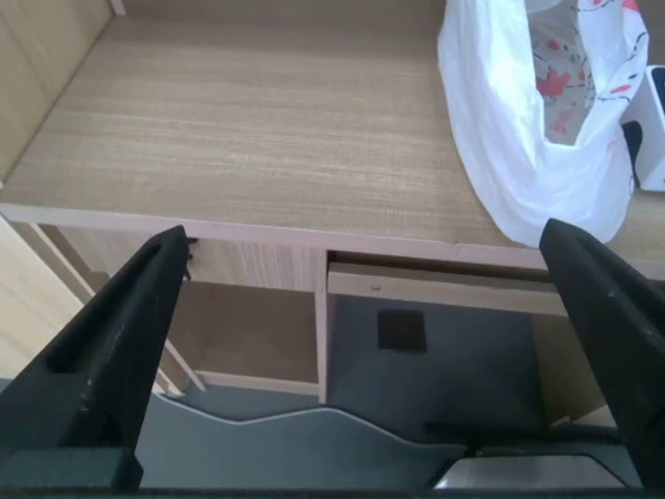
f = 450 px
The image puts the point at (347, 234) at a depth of 41.1cm.
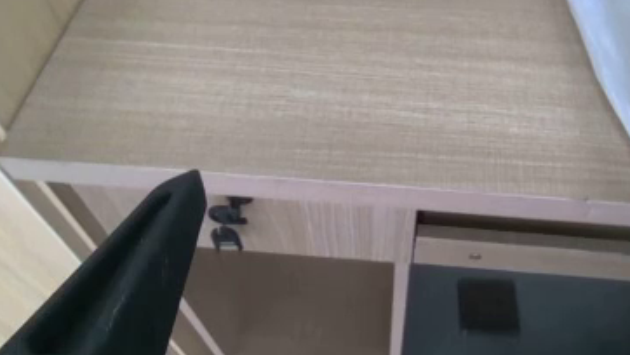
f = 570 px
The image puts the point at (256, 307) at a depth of 96.6cm.
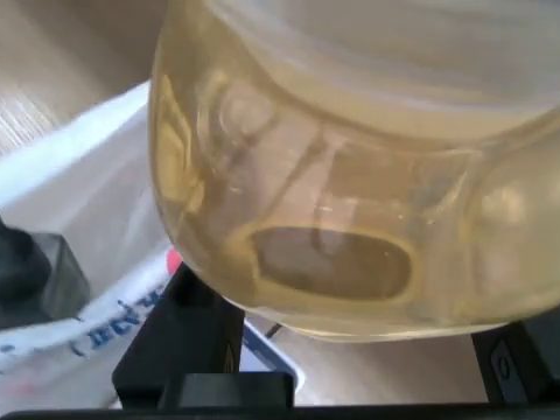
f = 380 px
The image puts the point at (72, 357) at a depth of 25.6cm.
